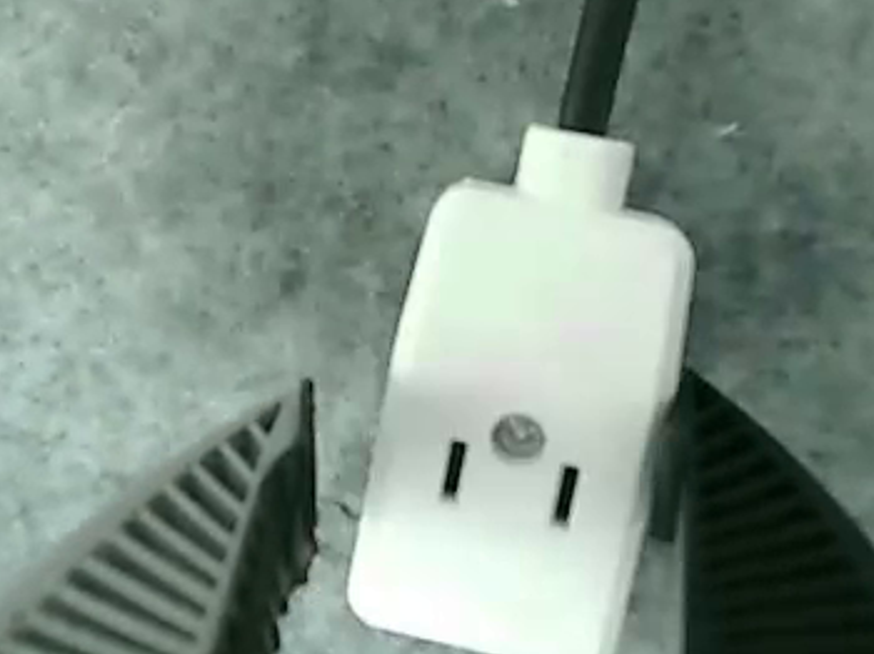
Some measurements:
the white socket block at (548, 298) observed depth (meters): 0.105
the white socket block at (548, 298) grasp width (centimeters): 2.5
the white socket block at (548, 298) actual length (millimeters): 50
